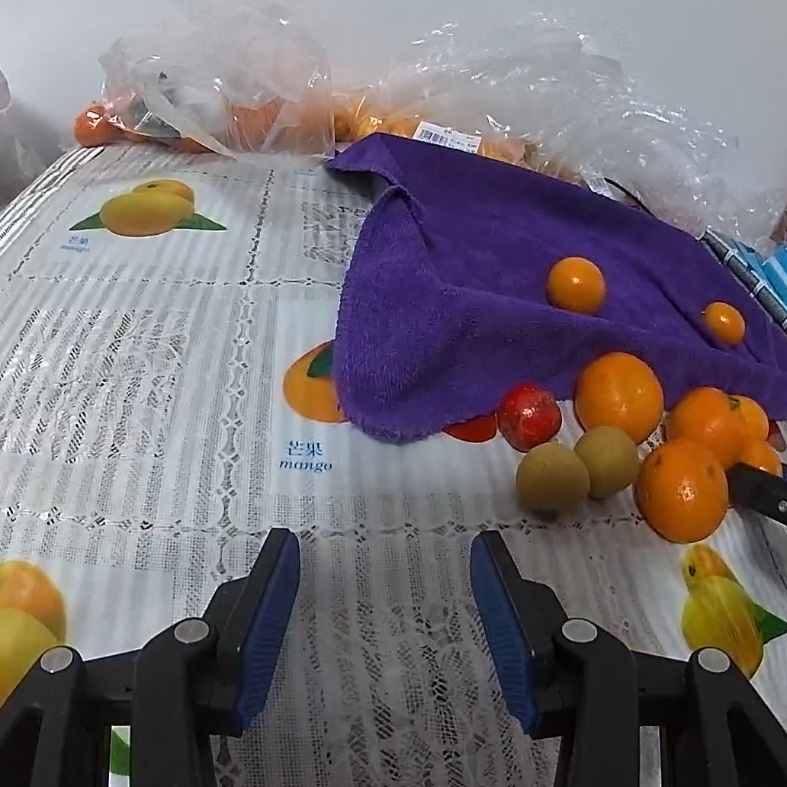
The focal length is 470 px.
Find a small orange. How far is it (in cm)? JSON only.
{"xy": [619, 390], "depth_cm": 17.0}
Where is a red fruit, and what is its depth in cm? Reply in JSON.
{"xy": [530, 418], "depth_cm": 16.2}
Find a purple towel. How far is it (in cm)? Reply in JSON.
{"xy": [445, 318], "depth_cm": 15.8}
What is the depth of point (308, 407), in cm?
16.3
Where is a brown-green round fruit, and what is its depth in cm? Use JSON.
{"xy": [606, 452], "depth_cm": 15.5}
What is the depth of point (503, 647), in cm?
8.3
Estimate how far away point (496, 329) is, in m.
0.165
